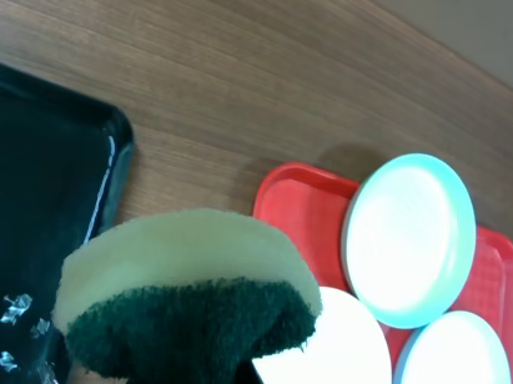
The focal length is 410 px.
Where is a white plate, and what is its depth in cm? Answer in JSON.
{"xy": [410, 237], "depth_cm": 45.1}
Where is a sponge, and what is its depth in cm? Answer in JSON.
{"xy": [187, 298], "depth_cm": 6.4}
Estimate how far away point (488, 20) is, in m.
0.459
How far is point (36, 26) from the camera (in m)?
0.323
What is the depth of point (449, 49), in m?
0.514
